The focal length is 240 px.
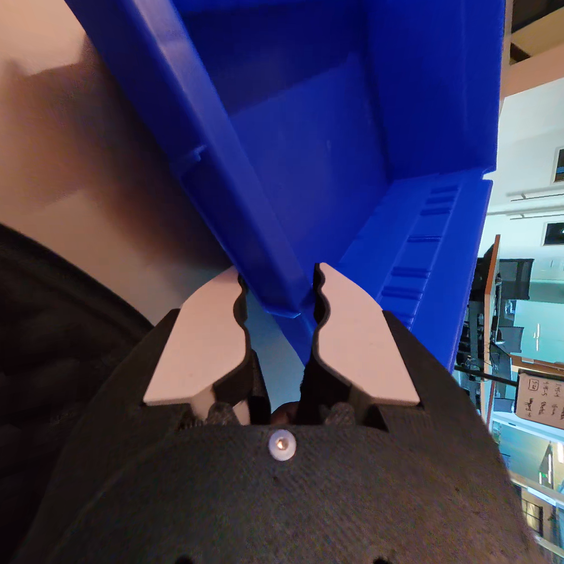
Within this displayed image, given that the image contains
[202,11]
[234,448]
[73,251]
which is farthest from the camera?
[202,11]

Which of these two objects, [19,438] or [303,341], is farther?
[303,341]

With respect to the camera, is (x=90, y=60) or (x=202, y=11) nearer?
(x=90, y=60)

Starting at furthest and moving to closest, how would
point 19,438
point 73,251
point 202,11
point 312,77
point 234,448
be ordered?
point 312,77 > point 202,11 > point 73,251 > point 19,438 > point 234,448

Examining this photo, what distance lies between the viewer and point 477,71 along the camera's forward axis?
0.698 ft

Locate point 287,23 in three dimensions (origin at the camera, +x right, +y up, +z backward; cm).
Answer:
(0.4, 17.4, -15.9)

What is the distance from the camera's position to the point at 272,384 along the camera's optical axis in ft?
0.59

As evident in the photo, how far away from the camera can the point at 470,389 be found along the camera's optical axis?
9.380ft

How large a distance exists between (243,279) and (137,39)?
0.09 meters

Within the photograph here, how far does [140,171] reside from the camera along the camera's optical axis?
0.345 feet

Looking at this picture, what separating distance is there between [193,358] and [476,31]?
0.33 metres

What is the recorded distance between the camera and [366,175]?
26.0cm

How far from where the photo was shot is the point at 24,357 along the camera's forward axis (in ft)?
0.23

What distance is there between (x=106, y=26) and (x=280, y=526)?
124 millimetres

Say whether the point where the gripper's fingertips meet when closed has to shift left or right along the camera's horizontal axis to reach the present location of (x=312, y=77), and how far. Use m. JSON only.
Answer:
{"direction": "right", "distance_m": 0.024}

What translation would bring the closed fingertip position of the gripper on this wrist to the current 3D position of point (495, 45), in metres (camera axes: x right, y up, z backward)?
(0.179, 0.190, -0.053)

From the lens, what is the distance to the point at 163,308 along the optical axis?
117 mm

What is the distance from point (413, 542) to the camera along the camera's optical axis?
38mm

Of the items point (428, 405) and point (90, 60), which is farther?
point (90, 60)

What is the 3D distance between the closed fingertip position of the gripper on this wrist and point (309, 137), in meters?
0.12

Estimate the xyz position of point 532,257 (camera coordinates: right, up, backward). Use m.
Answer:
(4.301, 0.416, -4.059)

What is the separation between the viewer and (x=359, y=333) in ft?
0.27

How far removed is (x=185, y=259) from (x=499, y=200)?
520.0 cm

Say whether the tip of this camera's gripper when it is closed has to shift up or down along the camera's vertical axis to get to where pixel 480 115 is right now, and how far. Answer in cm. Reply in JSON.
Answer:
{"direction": "up", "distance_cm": 15.2}

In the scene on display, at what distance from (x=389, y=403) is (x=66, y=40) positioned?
0.528 feet

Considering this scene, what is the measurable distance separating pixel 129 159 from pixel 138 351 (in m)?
0.08

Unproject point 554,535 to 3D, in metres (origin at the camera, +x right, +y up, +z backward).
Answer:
(5.325, -4.946, -4.625)
